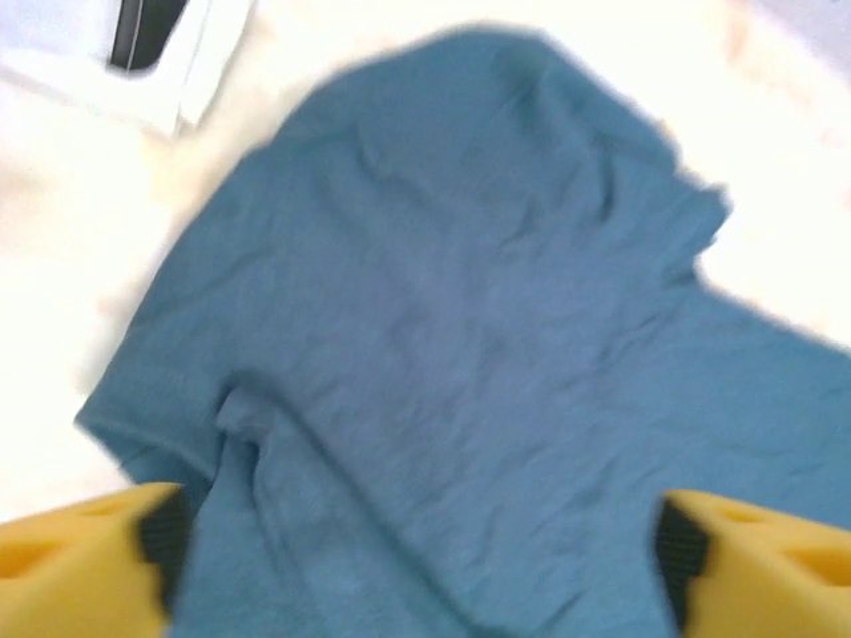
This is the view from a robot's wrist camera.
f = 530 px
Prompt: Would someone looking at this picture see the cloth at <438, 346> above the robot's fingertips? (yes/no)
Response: Yes.

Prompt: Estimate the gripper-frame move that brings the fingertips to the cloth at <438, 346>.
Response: 0.008 m to the right, 0.039 m down, 0.135 m forward.

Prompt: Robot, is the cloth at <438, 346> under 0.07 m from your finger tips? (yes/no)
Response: No.

